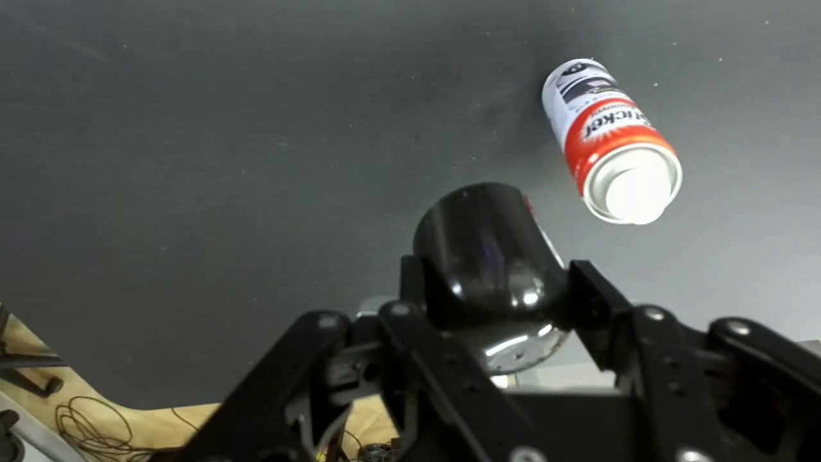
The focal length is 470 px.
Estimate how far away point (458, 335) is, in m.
0.148
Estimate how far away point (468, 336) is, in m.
0.147
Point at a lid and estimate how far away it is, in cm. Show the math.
Pixel: (639, 188)
Endpoints: (606, 191), (670, 199)
Size in pixels = √((670 - 606)² + (199 - 191)²) = 64 px
Real size ≈ 3.6 cm
Distance = focal length × real size / size in pixels = 470 × 3.6 / 64 = 26.4 cm
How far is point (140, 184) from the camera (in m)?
0.456
